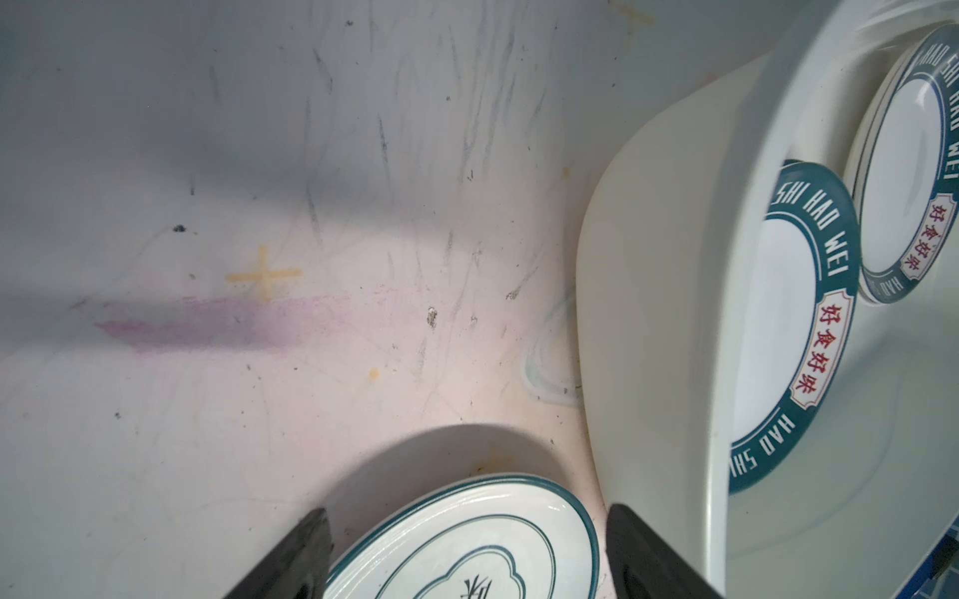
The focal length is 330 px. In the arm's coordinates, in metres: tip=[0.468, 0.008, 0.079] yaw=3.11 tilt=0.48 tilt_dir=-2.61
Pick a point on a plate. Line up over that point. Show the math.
Plate: at (800, 300)
Where the gripper would land: (403, 415)
Gap right in the picture ≈ 0.253 m
Gap up in the picture ≈ 0.040 m
Picture right, in the arm's axes = (cos(yaw), sin(yaw)) = (cos(3.11), sin(3.11)) = (-1.000, 0.032)
Picture up, in the arm's axes = (-sin(yaw), cos(yaw)) = (-0.032, -1.000)
Move = gap right × picture right + gap up × picture up = 0.253 × (-1.000, 0.032) + 0.040 × (-0.032, -1.000) = (-0.254, -0.032) m
Target = tip + move = (0.468, 0.008) + (-0.254, -0.032) = (0.214, -0.024) m
Length of the move = √((-0.254)² + (-0.032)²) = 0.256 m
Lined up before moving (within 0.02 m)? 0.256 ≥ 0.02, so no
